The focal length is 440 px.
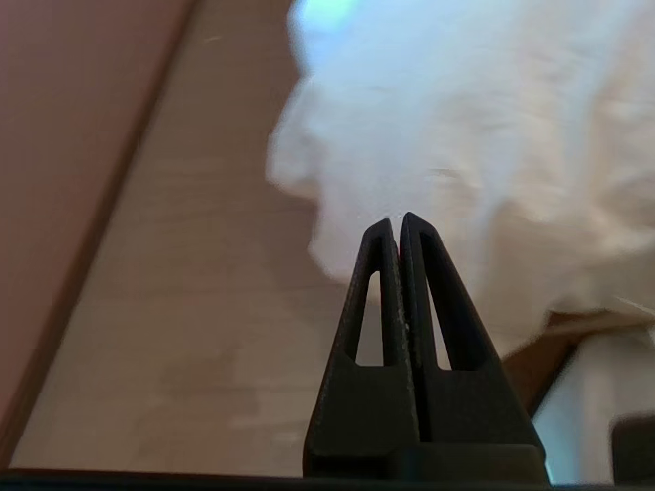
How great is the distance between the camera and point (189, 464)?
721 mm

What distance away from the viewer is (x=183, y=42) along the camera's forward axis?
144.2 cm

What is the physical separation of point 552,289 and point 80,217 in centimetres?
93.8

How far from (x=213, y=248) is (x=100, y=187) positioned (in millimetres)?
322

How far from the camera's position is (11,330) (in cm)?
80.1

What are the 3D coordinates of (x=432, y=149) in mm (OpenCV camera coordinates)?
(82, -74, 336)

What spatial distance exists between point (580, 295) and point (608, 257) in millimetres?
53

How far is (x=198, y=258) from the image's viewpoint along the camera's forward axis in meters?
0.94

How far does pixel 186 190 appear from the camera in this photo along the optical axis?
41.80 inches

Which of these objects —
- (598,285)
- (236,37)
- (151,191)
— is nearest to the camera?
(598,285)

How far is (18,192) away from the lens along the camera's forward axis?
2.746ft

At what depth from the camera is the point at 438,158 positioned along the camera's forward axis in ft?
1.10

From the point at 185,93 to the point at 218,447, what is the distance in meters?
0.96

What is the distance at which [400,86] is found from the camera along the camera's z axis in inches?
13.67

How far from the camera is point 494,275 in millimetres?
363

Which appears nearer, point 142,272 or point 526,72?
point 526,72

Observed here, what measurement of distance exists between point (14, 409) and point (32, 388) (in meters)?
0.04

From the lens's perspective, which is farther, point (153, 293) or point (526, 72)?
point (153, 293)

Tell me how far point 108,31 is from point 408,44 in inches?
40.46

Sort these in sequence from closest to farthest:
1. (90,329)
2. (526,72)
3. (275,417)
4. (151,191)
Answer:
(526,72), (275,417), (90,329), (151,191)

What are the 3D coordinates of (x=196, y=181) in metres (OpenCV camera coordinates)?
(-0.297, -0.149, 1.075)

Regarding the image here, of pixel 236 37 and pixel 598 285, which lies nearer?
pixel 598 285

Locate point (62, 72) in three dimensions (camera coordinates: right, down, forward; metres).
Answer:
(-0.535, -0.353, 0.958)
